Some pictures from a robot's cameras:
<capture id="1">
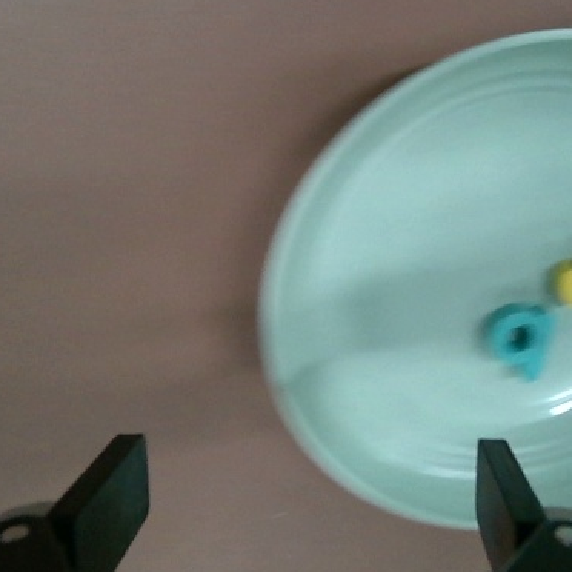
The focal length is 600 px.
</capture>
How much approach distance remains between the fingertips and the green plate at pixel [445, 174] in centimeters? About 6.0 centimetres
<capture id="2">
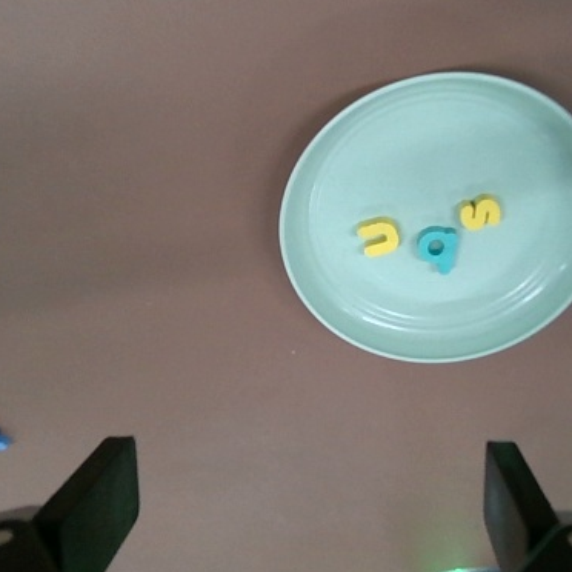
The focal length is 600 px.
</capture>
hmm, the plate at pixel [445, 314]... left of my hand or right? Right
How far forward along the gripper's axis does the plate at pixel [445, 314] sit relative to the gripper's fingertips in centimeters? About 24.7 centimetres
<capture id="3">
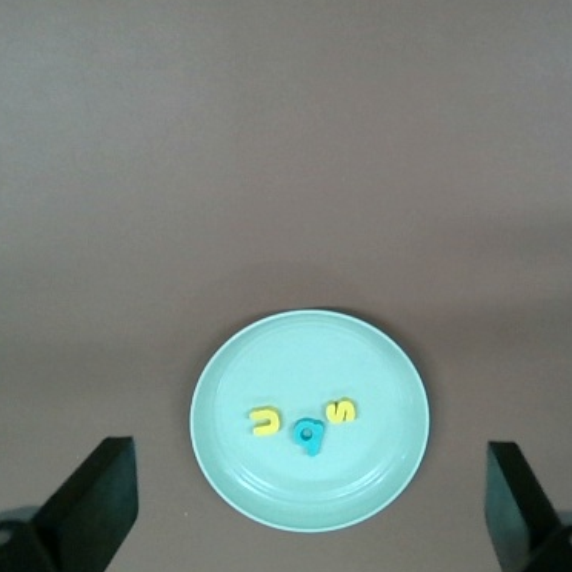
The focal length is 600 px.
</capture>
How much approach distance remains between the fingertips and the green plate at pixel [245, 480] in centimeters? About 33.3 centimetres
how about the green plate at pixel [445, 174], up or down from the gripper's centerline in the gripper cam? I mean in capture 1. Up
